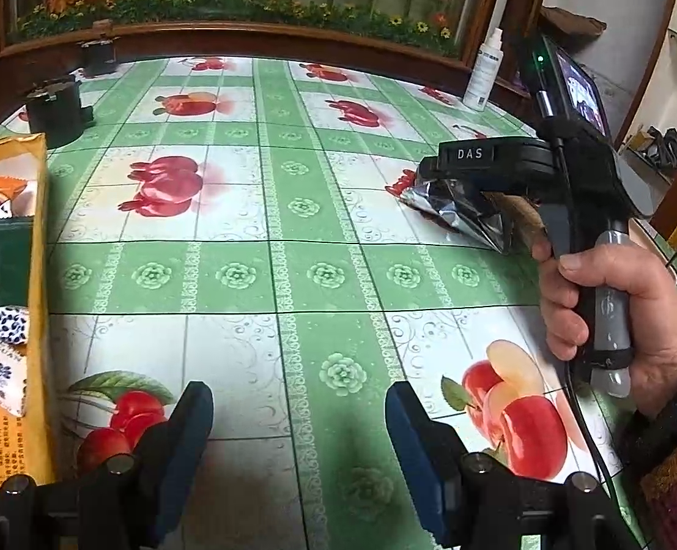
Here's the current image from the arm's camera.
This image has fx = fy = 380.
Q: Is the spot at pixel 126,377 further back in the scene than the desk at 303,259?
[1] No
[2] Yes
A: 1
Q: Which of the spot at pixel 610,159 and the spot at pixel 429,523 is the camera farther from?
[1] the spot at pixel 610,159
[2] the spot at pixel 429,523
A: 1
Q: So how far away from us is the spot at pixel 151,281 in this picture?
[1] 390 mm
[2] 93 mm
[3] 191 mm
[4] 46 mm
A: 3
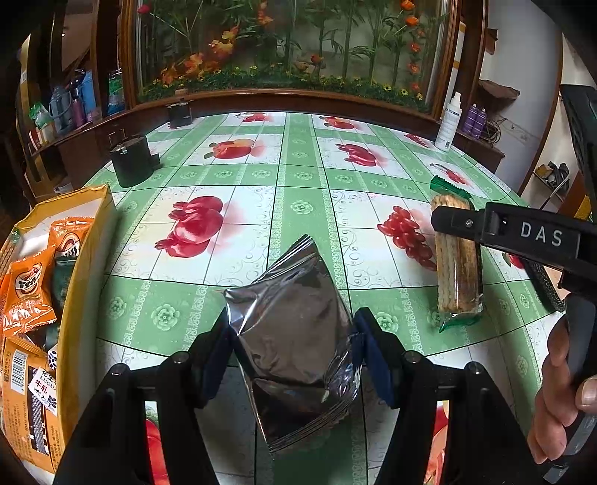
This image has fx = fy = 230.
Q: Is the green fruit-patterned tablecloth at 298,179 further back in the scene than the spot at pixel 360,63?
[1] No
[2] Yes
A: 1
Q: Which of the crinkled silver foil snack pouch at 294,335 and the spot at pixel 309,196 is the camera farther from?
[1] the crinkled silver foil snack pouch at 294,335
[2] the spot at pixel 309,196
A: 2
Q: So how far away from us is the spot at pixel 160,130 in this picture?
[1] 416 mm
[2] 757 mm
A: 1
